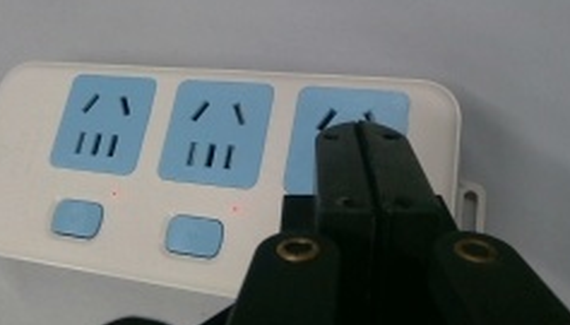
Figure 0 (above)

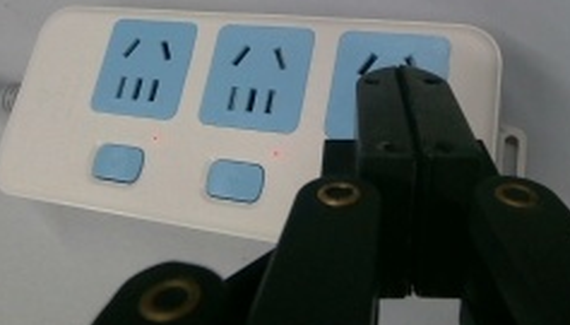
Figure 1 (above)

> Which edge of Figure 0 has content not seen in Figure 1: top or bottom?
top
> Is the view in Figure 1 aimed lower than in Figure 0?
yes
